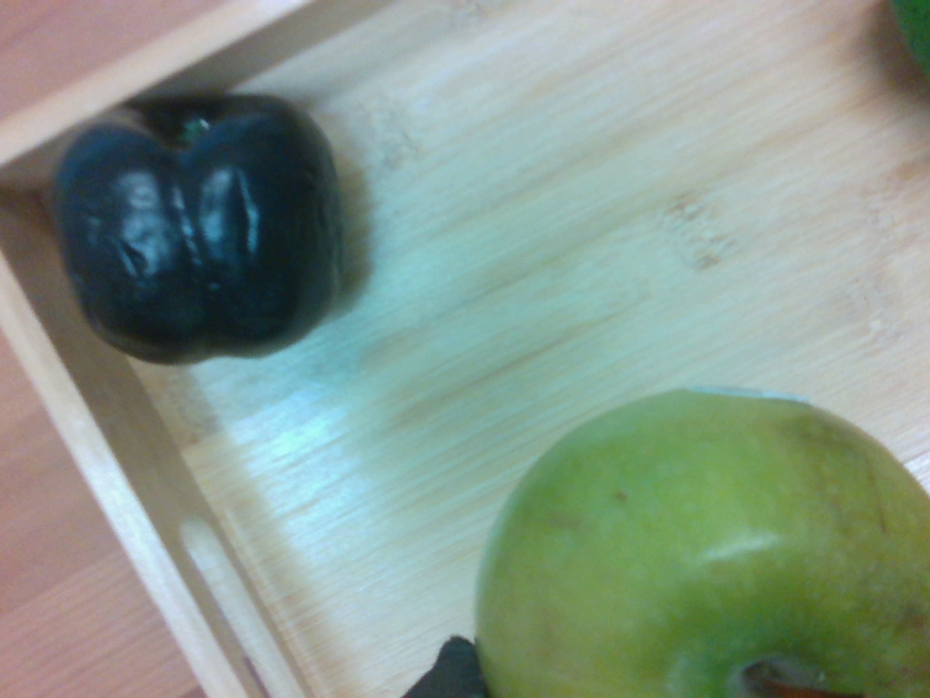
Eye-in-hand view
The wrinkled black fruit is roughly 58 millimeters across.
